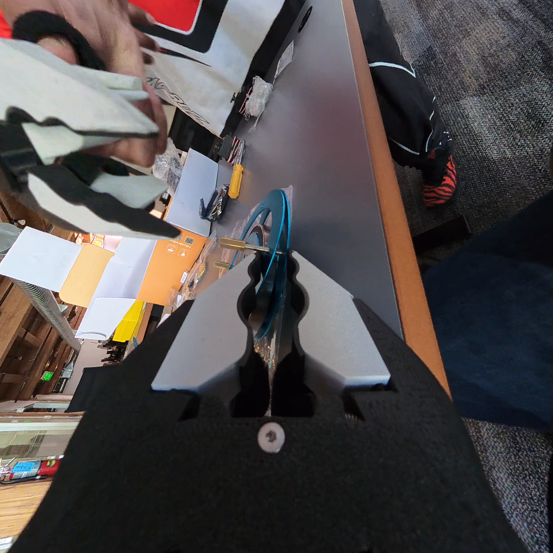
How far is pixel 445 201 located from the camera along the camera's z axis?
33.33 inches

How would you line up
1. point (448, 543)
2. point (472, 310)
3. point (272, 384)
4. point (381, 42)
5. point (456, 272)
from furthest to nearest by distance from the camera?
point (381, 42) → point (456, 272) → point (472, 310) → point (272, 384) → point (448, 543)

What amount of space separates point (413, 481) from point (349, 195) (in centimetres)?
15.0

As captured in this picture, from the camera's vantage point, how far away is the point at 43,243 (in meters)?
1.125

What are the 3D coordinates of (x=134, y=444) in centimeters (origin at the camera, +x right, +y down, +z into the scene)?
(-3.2, 3.7, 5.2)

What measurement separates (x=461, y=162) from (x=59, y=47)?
1.130 m

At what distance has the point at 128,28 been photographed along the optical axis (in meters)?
0.168

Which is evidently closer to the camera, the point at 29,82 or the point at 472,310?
the point at 29,82

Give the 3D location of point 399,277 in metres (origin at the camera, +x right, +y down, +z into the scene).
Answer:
(0.061, 0.001, 0.116)

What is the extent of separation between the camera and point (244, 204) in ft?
1.151

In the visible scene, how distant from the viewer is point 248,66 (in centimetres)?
46.8

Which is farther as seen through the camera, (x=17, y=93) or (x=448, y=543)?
(x=17, y=93)

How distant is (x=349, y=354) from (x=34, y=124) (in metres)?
0.205

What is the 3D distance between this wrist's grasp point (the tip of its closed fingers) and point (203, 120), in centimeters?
60.0

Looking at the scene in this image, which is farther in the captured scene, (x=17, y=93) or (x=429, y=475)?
(x=17, y=93)

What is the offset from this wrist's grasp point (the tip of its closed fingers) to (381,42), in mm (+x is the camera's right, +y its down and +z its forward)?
(236, -511, 368)

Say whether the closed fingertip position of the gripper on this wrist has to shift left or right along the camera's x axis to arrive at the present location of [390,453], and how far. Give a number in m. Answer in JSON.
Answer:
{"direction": "right", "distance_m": 0.023}

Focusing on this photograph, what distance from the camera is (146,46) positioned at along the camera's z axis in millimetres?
247

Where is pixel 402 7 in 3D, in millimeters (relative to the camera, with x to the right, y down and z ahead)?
(779, -1668, 1438)

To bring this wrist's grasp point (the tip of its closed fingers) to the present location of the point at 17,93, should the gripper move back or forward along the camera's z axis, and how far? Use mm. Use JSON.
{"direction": "back", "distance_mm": 57}

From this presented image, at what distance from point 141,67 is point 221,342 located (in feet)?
0.725

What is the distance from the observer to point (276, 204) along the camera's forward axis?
0.165 m

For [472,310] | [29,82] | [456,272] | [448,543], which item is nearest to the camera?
[448,543]

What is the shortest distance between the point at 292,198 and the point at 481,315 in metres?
0.206

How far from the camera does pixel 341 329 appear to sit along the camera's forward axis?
0.081 m

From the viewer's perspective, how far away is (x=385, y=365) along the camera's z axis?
6.9cm

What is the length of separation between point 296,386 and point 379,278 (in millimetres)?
82
